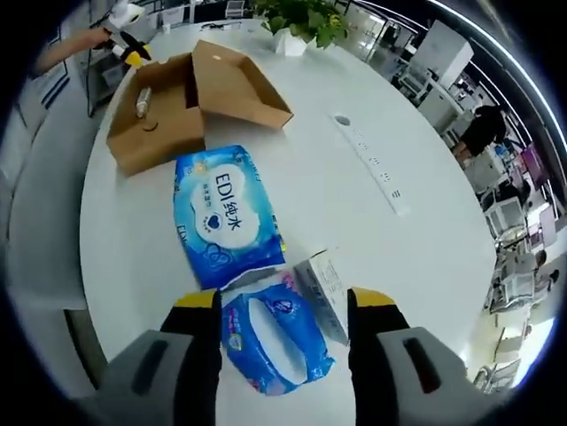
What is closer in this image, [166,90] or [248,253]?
[248,253]

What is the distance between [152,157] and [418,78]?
3.335 metres

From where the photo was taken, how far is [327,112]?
39.8cm

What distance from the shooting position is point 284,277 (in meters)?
0.190

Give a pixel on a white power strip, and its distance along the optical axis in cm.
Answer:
[372,164], 35.0 cm

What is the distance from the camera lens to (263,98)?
13.54 inches

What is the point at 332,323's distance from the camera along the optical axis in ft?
0.551

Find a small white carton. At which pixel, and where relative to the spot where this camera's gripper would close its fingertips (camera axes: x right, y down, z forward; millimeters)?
(323, 284), offset (28, 18, 43)

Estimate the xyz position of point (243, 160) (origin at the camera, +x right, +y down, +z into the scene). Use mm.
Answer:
(-55, -66, 240)

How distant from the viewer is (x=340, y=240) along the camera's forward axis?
264mm

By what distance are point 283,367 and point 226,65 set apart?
0.597 metres

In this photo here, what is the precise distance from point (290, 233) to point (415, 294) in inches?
10.00

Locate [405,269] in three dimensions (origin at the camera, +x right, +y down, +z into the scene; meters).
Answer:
(0.212, 0.104, 0.265)

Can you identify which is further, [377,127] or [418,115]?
[418,115]

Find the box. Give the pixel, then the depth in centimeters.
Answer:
(158, 131), 20.0 centimeters

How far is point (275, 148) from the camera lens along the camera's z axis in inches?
12.35

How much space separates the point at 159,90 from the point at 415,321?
0.764m

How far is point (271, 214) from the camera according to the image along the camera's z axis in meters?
0.215

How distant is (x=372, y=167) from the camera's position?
0.347m

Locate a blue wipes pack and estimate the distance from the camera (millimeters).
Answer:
[226, 217], 205 millimeters
